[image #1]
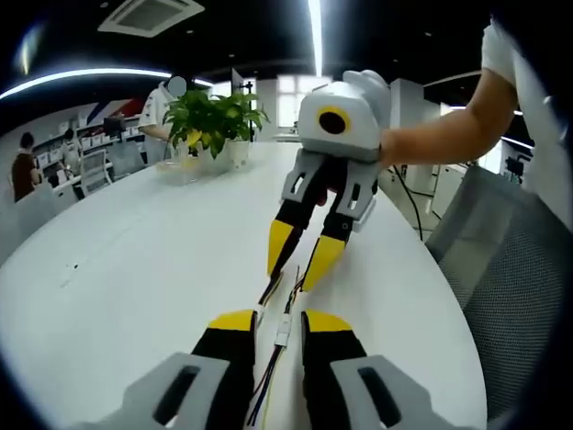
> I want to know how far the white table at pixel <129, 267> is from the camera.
8.1 inches
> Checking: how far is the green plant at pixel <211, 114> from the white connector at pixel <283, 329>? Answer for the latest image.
24.4 inches
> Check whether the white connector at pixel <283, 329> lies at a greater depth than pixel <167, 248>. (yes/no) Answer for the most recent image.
No
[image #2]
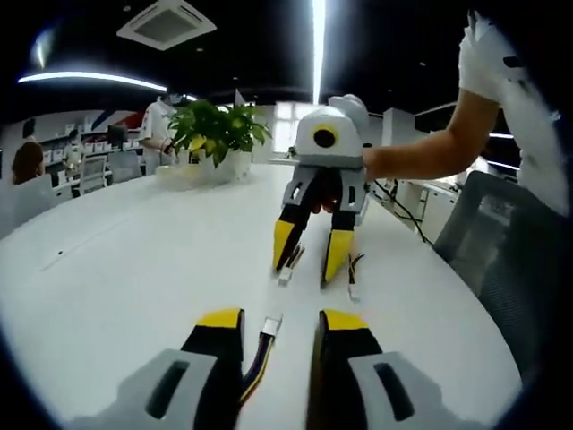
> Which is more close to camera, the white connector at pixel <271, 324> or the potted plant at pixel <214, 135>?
The white connector
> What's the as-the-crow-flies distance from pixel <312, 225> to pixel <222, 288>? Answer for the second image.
7.8 inches
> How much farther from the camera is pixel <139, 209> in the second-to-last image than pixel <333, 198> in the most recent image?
6.0 inches
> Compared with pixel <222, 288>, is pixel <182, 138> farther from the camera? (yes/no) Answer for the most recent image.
Yes
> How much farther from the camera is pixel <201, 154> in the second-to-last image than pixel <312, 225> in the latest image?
10.5 inches
